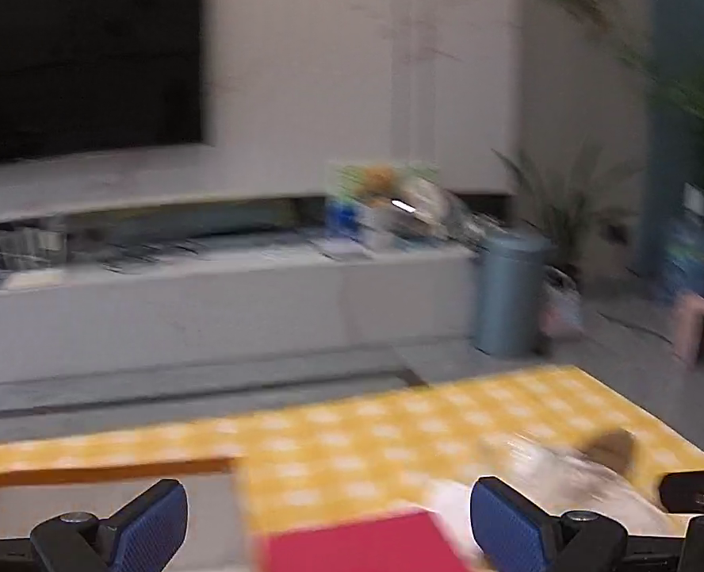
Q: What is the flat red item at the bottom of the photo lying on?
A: The flat red item is lying on the table's cloth.
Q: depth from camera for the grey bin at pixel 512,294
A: Around 187 cm.
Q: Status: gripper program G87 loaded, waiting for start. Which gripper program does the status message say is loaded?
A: Program G87
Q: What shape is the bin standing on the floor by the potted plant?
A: It is an upright cylinder.
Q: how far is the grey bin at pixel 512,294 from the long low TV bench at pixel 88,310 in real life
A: Best guess: 133 cm.
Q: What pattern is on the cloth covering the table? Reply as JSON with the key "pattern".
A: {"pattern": "checkered"}
